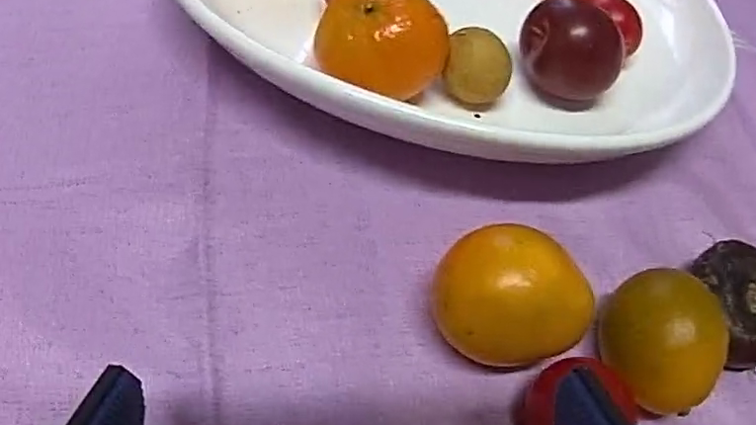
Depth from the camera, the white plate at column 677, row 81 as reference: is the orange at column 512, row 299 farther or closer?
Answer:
closer
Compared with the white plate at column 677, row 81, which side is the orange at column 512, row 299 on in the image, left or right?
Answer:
left
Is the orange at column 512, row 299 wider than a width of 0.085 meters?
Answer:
no
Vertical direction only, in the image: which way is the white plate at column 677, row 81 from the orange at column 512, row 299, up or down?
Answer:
up
